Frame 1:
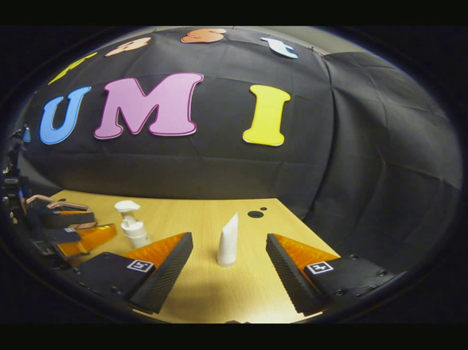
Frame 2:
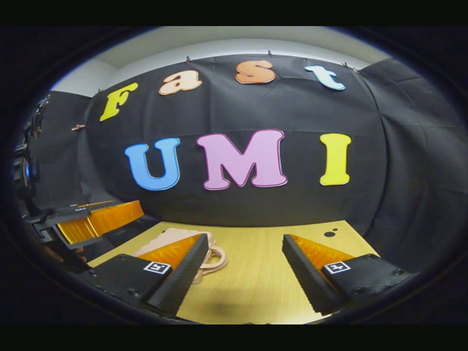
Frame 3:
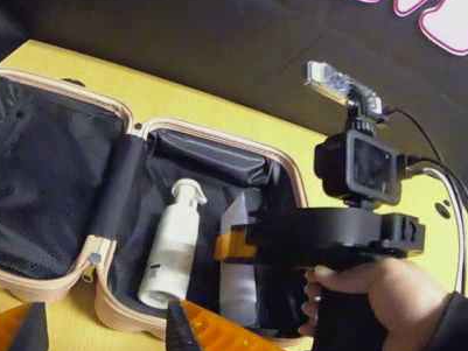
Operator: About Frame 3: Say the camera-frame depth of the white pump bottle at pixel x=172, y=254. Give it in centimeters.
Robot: Roughly 37.3 cm.
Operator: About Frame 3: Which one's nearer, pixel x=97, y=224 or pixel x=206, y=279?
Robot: Pixel x=97, y=224 is nearer.
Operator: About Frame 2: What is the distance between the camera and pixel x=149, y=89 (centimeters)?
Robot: The camera is 63.8 cm from pixel x=149, y=89.
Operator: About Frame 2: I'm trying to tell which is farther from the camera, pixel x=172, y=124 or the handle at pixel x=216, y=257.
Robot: Pixel x=172, y=124.
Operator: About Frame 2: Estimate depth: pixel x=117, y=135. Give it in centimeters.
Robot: Roughly 64.0 cm from the viewpoint.
